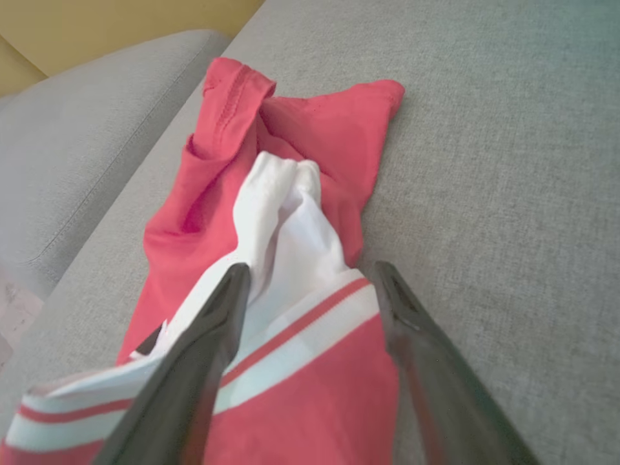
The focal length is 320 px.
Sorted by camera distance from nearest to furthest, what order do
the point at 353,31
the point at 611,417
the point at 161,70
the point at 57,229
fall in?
the point at 611,417
the point at 353,31
the point at 57,229
the point at 161,70

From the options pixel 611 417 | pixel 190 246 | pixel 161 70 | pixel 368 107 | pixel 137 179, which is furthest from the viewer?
pixel 161 70

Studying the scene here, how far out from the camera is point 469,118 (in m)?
0.174

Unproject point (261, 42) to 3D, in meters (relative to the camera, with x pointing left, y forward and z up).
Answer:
(0.050, 0.336, 0.199)

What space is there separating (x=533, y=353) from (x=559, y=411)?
0.067ft

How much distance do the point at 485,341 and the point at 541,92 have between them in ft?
0.450

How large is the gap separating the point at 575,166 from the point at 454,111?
0.067 m

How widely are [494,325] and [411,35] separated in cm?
20.5

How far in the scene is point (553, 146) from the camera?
5.92 inches

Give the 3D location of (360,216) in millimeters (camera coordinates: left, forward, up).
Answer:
(-27, 169, 8)

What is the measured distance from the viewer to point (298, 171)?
12.8 centimetres

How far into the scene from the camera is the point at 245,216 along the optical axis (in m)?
0.117

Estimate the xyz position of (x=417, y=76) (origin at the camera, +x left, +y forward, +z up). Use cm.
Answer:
(-6.9, 20.4, 10.0)

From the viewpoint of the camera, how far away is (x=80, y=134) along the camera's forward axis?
20.88 inches

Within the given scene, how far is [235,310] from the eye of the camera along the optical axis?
0.084 metres

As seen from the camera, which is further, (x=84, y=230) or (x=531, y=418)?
(x=84, y=230)

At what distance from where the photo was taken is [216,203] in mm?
148

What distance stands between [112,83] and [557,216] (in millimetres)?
713

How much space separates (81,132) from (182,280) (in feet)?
1.770

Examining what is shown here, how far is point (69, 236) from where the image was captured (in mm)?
443

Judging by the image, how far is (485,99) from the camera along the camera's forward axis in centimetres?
17.6

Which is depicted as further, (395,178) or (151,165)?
(151,165)
